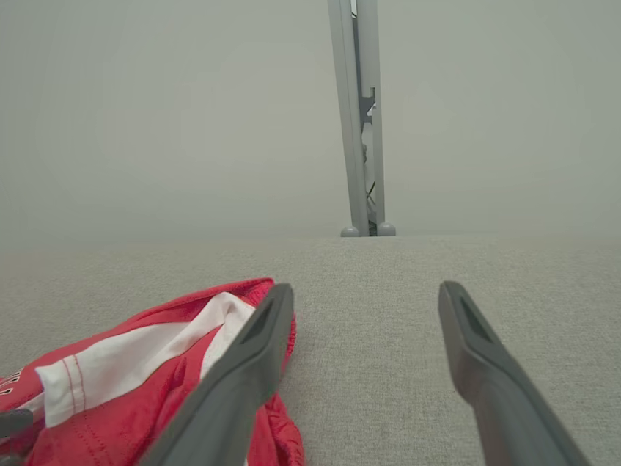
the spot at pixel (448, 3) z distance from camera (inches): 22
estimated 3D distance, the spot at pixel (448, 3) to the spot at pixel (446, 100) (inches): 6
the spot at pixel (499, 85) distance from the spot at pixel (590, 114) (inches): 7
